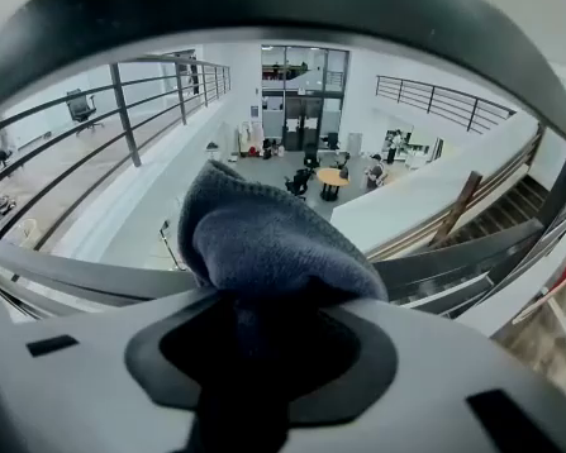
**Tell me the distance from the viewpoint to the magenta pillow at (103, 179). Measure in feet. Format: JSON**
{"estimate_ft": null}

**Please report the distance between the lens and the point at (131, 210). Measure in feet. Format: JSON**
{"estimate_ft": 3.1}

